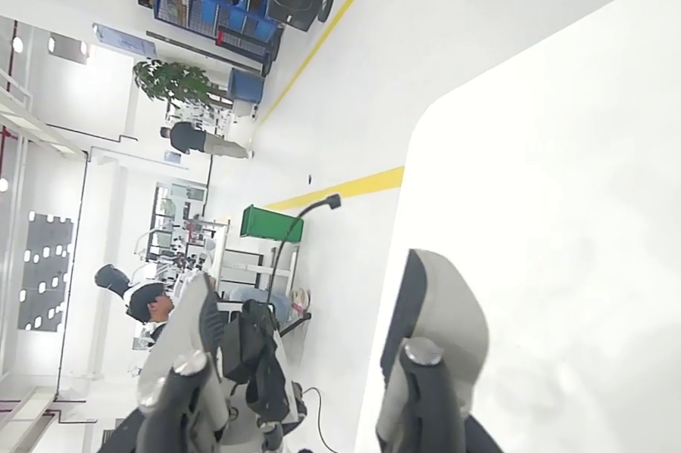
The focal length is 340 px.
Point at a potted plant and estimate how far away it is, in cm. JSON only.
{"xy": [182, 82], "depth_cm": 490.1}
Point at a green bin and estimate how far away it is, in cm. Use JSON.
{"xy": [266, 224], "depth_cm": 268.7}
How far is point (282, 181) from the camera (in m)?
3.47
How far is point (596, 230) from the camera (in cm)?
23.3
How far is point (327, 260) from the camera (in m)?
2.27
